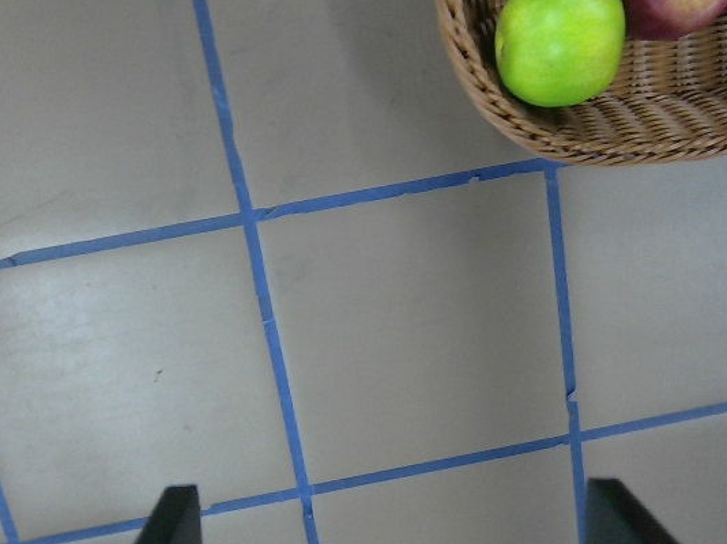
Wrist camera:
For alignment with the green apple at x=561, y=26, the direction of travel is right.
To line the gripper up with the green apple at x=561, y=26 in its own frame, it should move 12.2 centimetres to the right and 17.9 centimetres up.
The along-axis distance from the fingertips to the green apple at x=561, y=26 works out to 24.8 centimetres.
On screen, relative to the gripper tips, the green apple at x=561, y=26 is higher.
